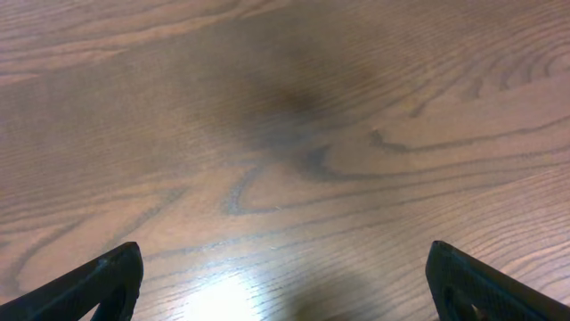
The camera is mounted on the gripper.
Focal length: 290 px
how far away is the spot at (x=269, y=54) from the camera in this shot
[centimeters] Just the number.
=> 33.8
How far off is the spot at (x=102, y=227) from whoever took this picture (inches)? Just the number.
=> 11.9
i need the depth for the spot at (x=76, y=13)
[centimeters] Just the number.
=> 35.1
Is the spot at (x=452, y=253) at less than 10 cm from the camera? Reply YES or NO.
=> YES
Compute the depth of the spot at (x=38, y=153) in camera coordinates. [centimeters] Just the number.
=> 31.8
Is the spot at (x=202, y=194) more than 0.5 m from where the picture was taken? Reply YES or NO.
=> NO
